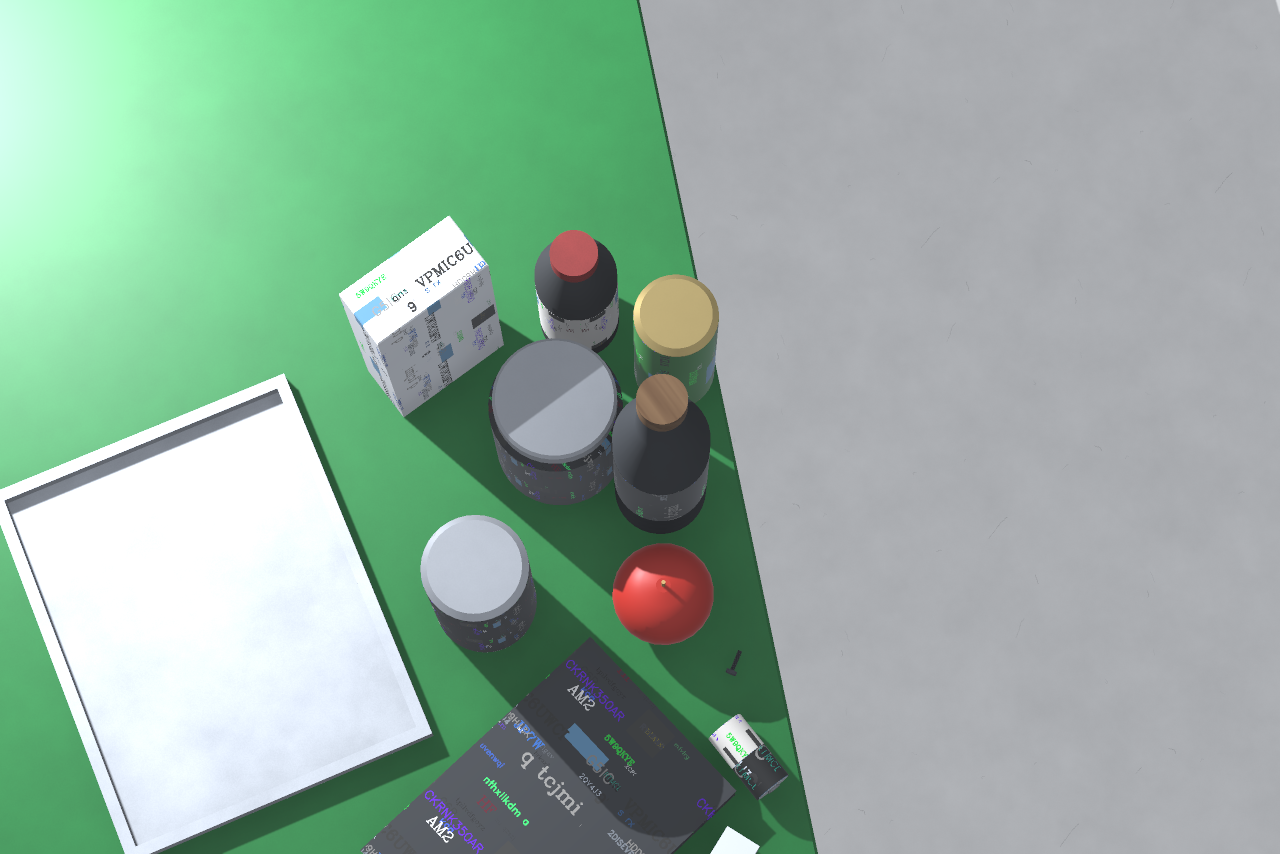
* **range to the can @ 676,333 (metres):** 1.62
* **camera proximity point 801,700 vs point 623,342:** point 623,342
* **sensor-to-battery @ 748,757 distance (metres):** 1.66
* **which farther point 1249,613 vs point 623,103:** point 1249,613
